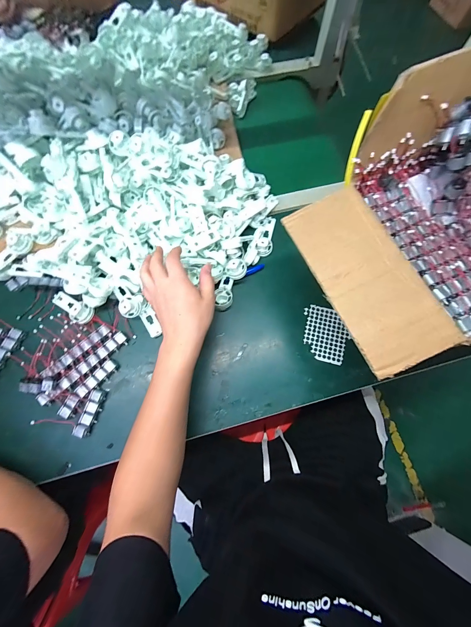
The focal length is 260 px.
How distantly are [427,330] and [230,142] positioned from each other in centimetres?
59.3

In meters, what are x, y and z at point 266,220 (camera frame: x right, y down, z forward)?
(0.065, -0.199, 0.551)

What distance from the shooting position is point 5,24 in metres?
0.65

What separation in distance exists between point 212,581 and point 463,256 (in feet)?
1.72

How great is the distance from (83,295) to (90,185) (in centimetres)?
20.4

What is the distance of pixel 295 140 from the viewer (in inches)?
30.31

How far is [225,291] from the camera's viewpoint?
0.50 m

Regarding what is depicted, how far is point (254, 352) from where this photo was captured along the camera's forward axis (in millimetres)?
487

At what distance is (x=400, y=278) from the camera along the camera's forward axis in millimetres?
340

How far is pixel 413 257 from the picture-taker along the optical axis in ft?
1.22

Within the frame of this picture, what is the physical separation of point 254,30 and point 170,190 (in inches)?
24.87

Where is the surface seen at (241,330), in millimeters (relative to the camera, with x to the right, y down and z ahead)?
(11, 34, 497)

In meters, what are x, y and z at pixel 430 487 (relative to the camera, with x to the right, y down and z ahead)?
(0.785, 0.704, 1.040)

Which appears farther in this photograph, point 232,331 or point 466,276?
point 232,331

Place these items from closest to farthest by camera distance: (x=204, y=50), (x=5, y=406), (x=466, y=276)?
(x=466, y=276) < (x=5, y=406) < (x=204, y=50)

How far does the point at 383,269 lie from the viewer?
0.34m

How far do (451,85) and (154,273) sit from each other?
45.7 centimetres

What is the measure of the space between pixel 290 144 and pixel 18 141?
0.66 m

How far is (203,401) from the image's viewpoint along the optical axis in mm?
459

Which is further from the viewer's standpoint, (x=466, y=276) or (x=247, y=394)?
(x=247, y=394)

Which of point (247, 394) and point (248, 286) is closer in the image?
point (247, 394)

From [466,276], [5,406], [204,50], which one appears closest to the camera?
[466,276]

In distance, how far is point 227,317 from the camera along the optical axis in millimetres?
502
